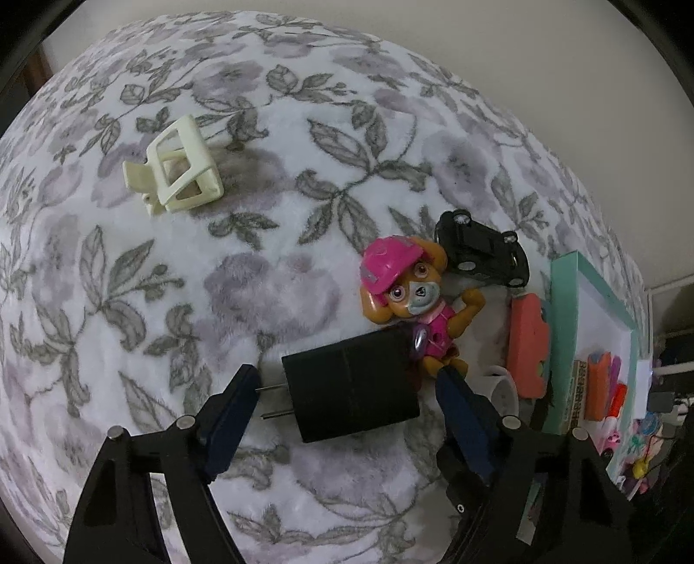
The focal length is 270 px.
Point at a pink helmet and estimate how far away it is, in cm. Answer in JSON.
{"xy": [391, 255], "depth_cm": 10.8}
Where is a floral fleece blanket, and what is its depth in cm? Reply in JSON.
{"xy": [341, 139], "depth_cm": 15.5}
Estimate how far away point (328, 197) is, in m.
0.144
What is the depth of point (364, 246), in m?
0.143
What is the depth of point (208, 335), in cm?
11.5
